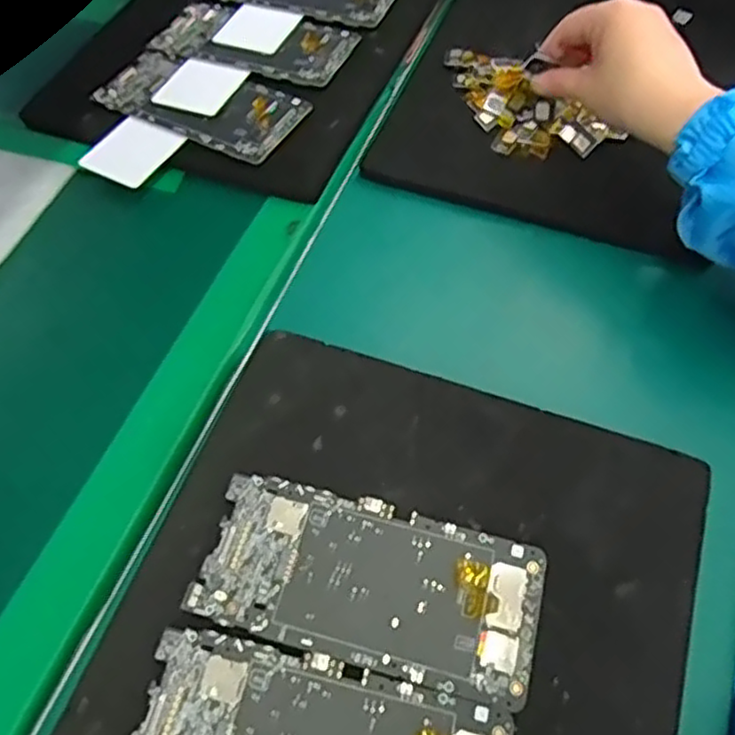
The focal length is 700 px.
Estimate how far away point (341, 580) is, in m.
0.32
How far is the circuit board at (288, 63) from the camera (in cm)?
55.7
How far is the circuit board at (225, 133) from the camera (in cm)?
52.2
